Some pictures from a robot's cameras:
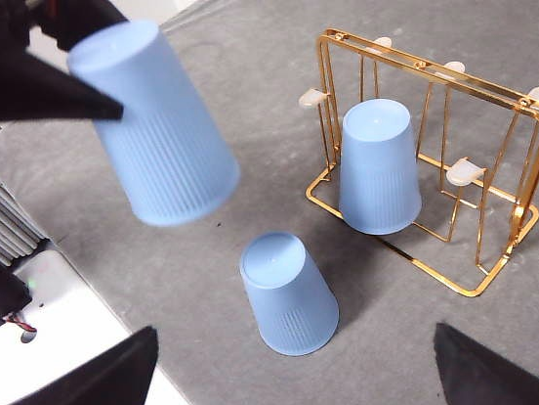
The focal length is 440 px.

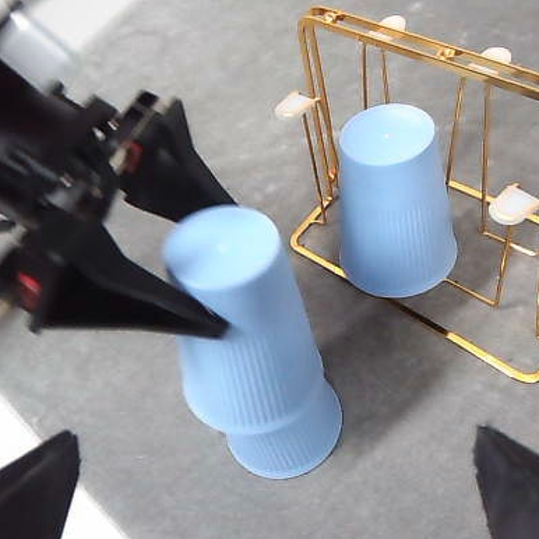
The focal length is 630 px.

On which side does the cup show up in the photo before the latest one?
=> left
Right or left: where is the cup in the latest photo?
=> right
